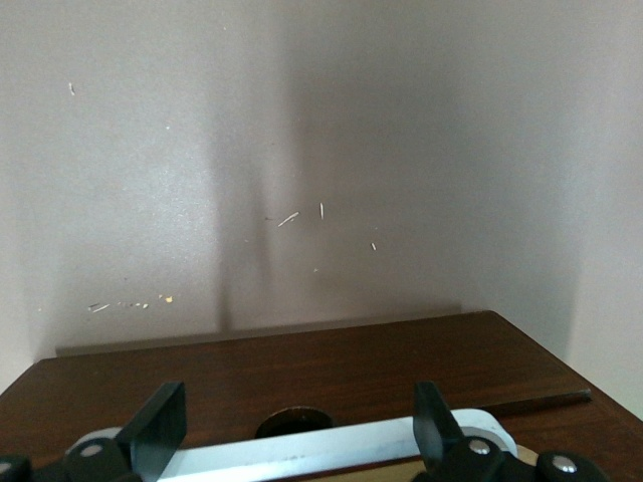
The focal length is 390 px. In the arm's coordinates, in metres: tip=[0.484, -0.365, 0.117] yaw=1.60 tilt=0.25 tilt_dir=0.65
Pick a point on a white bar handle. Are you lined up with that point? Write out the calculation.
White bar handle: at (332, 446)
Spot straight below the gripper: (300, 392)
Error right in the image ≈ 0.008 m
Error up in the image ≈ 0.000 m
Image right, in the arm's axes = (cos(yaw), sin(yaw)) = (cos(1.60), sin(1.60)) = (-0.029, 1.000)
Image up, in the arm's axes = (-sin(yaw), cos(yaw)) = (-1.000, -0.029)
Move = error right · image right + error up · image up = 0.008 · (-0.029, 1.000) + 0.000 · (-1.000, -0.029) = (0.000, 0.008) m
New position = tip + move = (0.484, -0.365) + (0.000, 0.008) = (0.484, -0.357) m
Length of the move = √(0.000² + 0.008²) = 0.008 m
Lined up (within 0.02 m)? 0.008 < 0.02, so yes
